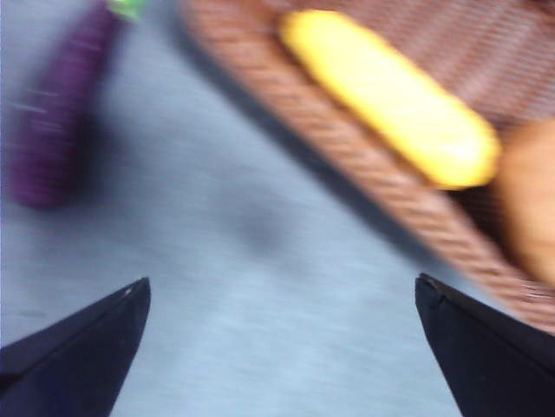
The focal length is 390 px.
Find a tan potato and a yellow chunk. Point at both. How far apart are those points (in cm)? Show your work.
Tan potato: pixel (525, 182), depth: about 24.4 cm
Yellow chunk: pixel (444, 138), depth: about 24.1 cm
Offset across the image: about 5.7 cm
Depth offset = 24.4 - 24.1 = 0.3 cm
Distance = sqrt(offset across the image^2 + depth offset^2) = sqrt(5.7^2 + 0.3^2) = 5.7 cm
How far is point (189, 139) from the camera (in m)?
0.278
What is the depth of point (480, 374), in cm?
8.5
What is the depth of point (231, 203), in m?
0.274
